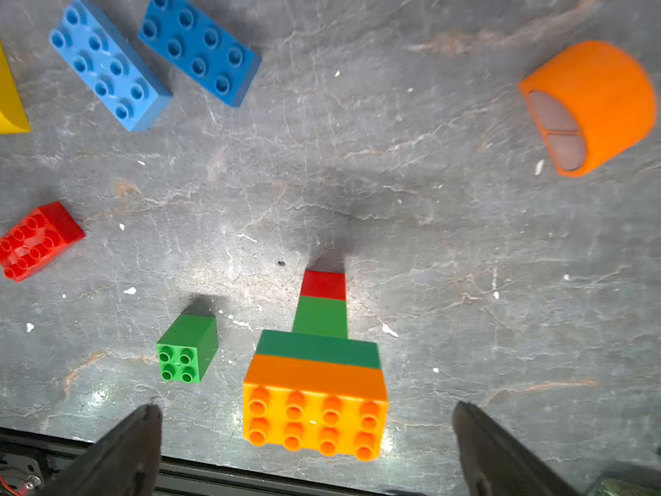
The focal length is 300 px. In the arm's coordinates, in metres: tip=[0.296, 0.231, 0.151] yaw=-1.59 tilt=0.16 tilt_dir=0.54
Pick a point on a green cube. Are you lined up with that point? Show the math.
Green cube: at (322, 315)
Where the gripper would land: (327, 254)
Gap right in the image ≈ -0.001 m
Gap up in the image ≈ -0.016 m
Image right, in the arm's axes = (cos(yaw), sin(yaw)) = (cos(-1.59), sin(-1.59)) = (-0.019, -1.000)
Image up, in the arm's axes = (-sin(yaw), cos(yaw)) = (1.000, -0.019)
Move = gap right × image right + gap up × image up = -0.001 × (-0.019, -1.000) + (-0.016) × (1.000, -0.019) = (-0.016, 0.001) m
Goal = tip + move = (0.296, 0.231) + (-0.016, 0.001) = (0.280, 0.232) m
Length of the move = √((-0.016)² + 0.001²) = 0.016 m
Lined up (within 0.02 m)? 0.016 < 0.02, so yes
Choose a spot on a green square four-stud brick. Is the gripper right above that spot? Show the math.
Green square four-stud brick: at (187, 347)
Where the gripper would land: (327, 254)
Gap right in the image ≈ -0.102 m
Gap up in the image ≈ -0.060 m
Image right, in the arm's axes = (cos(yaw), sin(yaw)) = (cos(-1.59), sin(-1.59)) = (-0.019, -1.000)
Image up, in the arm's axes = (-sin(yaw), cos(yaw)) = (1.000, -0.019)
Move = gap right × image right + gap up × image up = -0.102 × (-0.019, -1.000) + (-0.060) × (1.000, -0.019) = (-0.058, 0.103) m
Goal = tip + move = (0.296, 0.231) + (-0.058, 0.103) = (0.238, 0.334) m
Length of the move = √((-0.058)² + 0.103²) = 0.118 m
Lined up (within 0.02 m)? 0.118 ≥ 0.02, so no
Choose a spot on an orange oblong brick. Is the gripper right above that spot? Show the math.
Orange oblong brick: at (588, 95)
Where the gripper would land: (327, 254)
Gap right in the image ≈ 0.132 m
Gap up in the image ≈ 0.100 m
Image right, in the arm's axes = (cos(yaw), sin(yaw)) = (cos(-1.59), sin(-1.59)) = (-0.019, -1.000)
Image up, in the arm's axes = (-sin(yaw), cos(yaw)) = (1.000, -0.019)
Move = gap right × image right + gap up × image up = 0.132 × (-0.019, -1.000) + 0.100 × (1.000, -0.019) = (0.097, -0.134) m
Goal = tip + move = (0.296, 0.231) + (0.097, -0.134) = (0.393, 0.097) m
Length of the move = √(0.097² + (-0.134)²) = 0.165 m
Lined up (within 0.02 m)? 0.165 ≥ 0.02, so no
